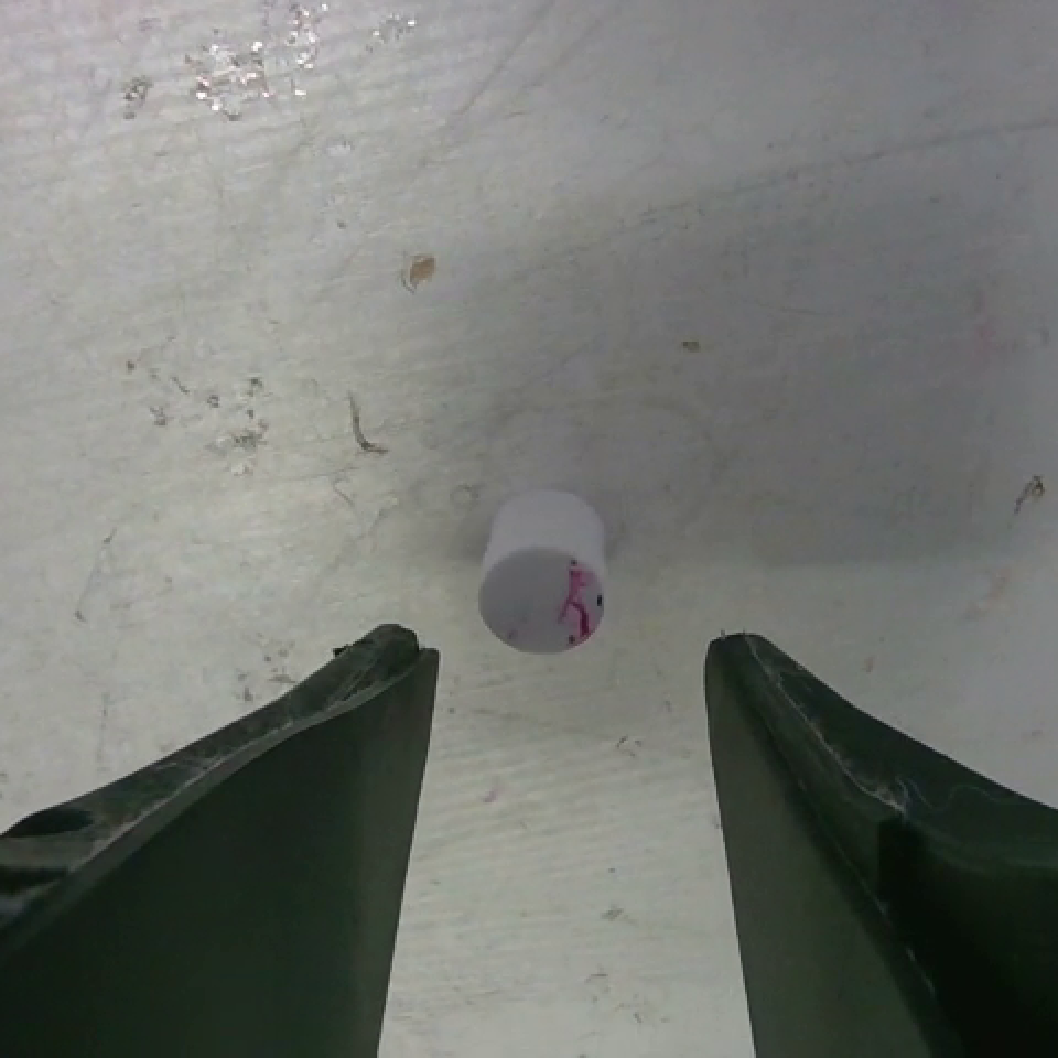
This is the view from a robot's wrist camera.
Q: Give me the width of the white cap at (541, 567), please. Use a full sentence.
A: The physical width of the white cap at (541, 567) comes out to 1.9 centimetres.
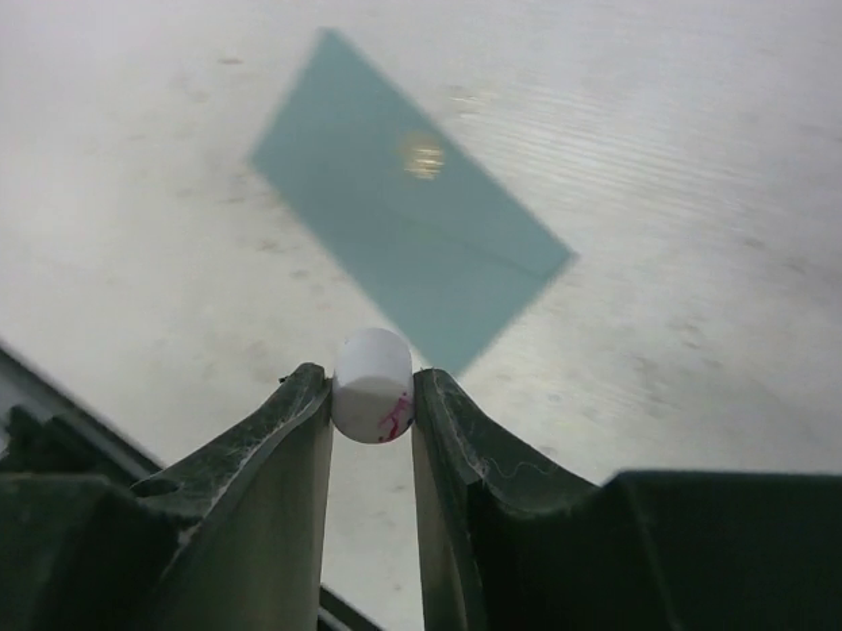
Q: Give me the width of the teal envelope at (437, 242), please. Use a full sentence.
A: The physical width of the teal envelope at (437, 242) comes out to 10.9 centimetres.
